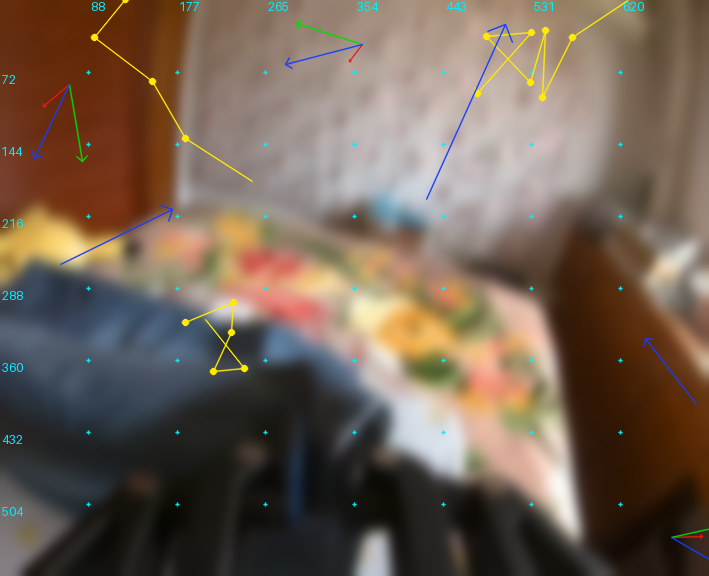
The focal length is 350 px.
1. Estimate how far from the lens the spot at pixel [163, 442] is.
approximately 0.097 meters
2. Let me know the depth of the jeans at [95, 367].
approximately 0.117 meters
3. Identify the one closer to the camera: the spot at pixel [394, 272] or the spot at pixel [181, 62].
the spot at pixel [394, 272]
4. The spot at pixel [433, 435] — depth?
approximately 0.331 meters
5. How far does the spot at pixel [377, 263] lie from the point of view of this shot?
approximately 1.262 meters
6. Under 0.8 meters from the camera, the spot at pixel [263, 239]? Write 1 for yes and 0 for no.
0
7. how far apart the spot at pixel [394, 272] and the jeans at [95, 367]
approximately 1.149 meters
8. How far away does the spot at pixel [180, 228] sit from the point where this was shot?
approximately 1.124 meters
